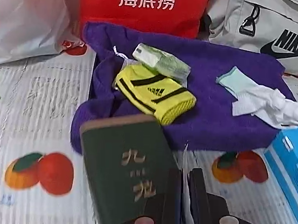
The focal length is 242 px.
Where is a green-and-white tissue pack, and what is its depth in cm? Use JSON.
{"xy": [162, 61], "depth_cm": 30.8}
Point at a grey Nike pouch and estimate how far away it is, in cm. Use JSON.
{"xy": [277, 25], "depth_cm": 44.1}
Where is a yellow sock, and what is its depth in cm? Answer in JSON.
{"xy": [154, 92], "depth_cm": 30.9}
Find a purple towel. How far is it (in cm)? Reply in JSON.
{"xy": [219, 92], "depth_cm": 39.2}
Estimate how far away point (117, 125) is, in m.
0.222
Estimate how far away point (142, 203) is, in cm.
17.7
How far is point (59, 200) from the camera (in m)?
0.213
